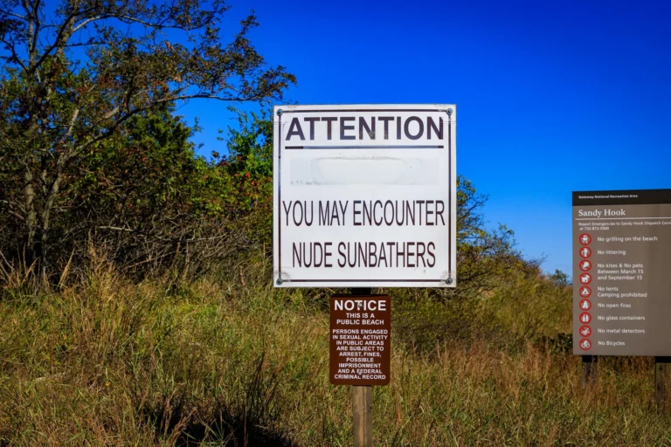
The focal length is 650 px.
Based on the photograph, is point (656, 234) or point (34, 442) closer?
point (34, 442)

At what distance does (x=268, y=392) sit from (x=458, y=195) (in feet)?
26.4

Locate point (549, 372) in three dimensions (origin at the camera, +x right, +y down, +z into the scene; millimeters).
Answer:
(2522, 1752, 7688)

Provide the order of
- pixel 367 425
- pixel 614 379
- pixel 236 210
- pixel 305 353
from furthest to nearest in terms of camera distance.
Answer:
pixel 236 210
pixel 614 379
pixel 305 353
pixel 367 425

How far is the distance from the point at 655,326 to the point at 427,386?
10.8ft

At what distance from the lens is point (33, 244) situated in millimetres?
9133

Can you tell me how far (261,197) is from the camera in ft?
43.8

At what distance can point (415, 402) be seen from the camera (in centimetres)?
512

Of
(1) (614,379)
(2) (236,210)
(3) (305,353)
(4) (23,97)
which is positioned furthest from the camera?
(2) (236,210)

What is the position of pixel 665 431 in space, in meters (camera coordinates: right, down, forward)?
(2.75, 1.74, 5.45)

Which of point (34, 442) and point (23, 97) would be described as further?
point (23, 97)

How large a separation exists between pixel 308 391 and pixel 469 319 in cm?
593

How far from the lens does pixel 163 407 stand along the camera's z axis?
4414 millimetres

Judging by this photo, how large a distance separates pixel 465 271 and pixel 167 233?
17.9ft

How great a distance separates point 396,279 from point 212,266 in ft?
21.6

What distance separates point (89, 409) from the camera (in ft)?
14.3

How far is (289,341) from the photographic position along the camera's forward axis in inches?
253

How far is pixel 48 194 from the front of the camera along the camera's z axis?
9.29 metres

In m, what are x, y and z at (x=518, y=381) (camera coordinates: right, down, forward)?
(1.78, 1.53, 6.34)

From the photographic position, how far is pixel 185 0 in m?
9.81

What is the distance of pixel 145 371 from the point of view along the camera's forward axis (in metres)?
5.27

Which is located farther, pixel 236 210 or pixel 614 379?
pixel 236 210

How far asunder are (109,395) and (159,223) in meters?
4.84
